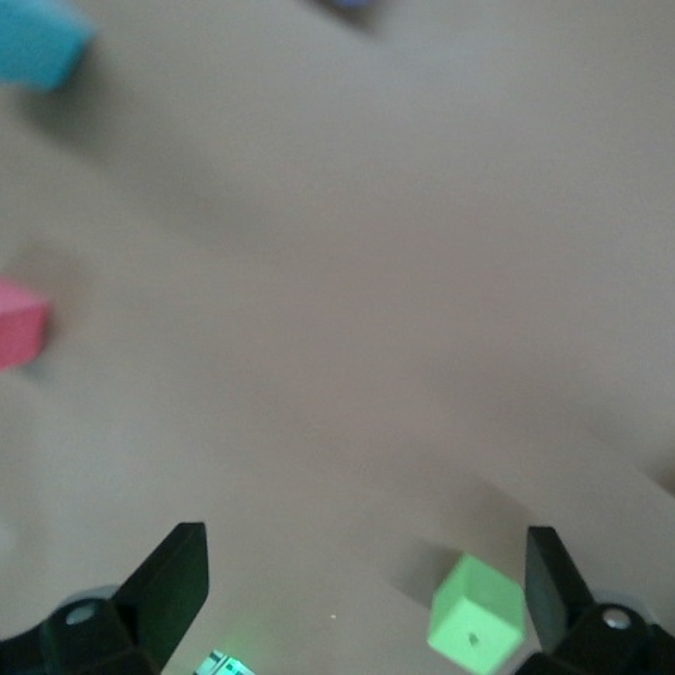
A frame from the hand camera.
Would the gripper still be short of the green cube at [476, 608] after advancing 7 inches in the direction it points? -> yes
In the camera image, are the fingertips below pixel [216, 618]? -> no
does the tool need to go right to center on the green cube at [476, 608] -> yes
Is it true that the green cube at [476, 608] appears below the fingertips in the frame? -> yes
